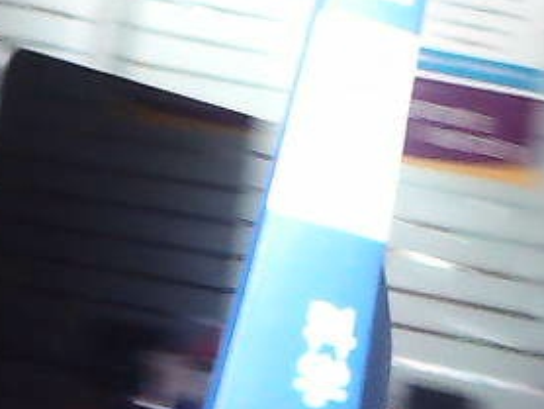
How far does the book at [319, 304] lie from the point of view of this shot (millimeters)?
around 98 mm
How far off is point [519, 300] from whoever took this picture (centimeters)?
around 152.1 cm
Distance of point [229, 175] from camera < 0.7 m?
no
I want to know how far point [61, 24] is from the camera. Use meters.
around 1.591 m
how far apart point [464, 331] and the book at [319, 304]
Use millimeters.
around 1489 mm
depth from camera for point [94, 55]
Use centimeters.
around 158.6 cm
